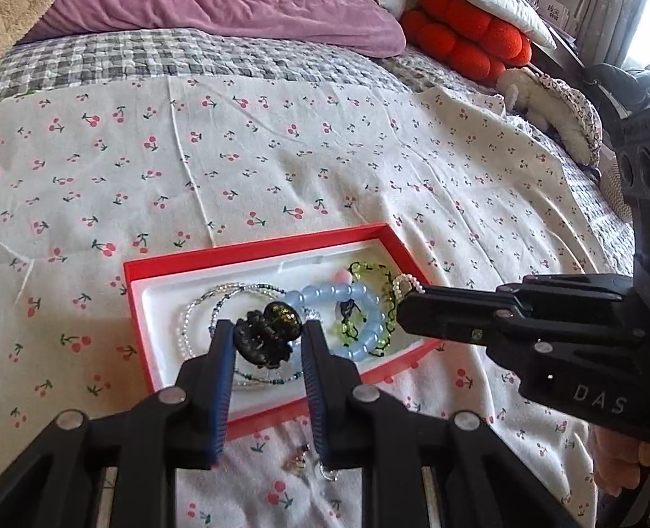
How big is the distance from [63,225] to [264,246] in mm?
149

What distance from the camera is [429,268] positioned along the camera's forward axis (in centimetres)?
28.9

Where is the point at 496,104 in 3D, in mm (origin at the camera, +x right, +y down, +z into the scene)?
(324, -276, 512)

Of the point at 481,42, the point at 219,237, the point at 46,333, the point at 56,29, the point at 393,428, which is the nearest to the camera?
the point at 393,428

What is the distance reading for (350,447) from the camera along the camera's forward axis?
0.07 meters

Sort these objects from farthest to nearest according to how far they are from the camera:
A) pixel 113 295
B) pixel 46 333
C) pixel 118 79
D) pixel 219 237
pixel 118 79 → pixel 219 237 → pixel 113 295 → pixel 46 333

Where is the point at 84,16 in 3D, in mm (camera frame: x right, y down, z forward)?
(-338, -372, 304)

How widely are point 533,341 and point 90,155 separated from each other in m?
0.33

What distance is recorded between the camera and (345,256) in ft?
0.74

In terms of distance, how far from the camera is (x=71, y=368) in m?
0.14

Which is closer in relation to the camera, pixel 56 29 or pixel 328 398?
pixel 328 398

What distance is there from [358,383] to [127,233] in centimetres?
20.0

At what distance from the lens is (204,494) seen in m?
0.14

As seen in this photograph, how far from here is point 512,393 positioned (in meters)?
0.25

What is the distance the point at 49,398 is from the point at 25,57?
418 millimetres

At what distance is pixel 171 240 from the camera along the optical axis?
0.738ft

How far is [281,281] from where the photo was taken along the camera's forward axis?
0.20m

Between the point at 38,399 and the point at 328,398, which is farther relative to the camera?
the point at 38,399

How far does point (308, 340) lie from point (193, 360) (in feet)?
0.12

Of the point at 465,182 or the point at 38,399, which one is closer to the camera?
the point at 38,399

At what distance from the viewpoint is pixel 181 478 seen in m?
0.14

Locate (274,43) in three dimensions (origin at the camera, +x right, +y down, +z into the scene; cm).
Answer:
(-6.9, -36.3, 47.1)

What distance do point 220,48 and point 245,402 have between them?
1.440 ft
